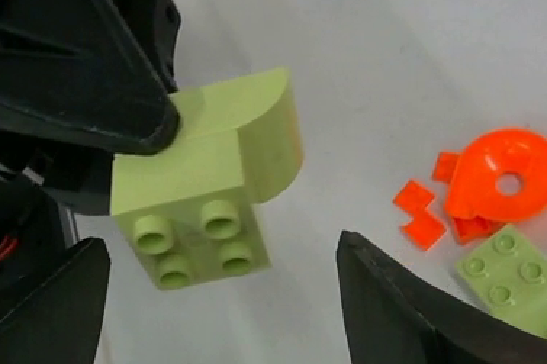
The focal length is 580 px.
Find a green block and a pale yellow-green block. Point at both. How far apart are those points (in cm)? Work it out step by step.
Green block: pixel (521, 286), depth ≈ 24.1 cm
Pale yellow-green block: pixel (183, 202), depth ≈ 13.5 cm
Offset in the image plane ≈ 13.8 cm
Depth offset = 24.1 - 13.5 = 10.6 cm
Straight-line distance = sqrt(offset in the image plane^2 + depth offset^2) = sqrt(13.8^2 + 10.6^2) = 17.4 cm
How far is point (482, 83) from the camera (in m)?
0.31
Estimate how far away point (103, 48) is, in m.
0.16
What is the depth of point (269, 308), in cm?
31.8
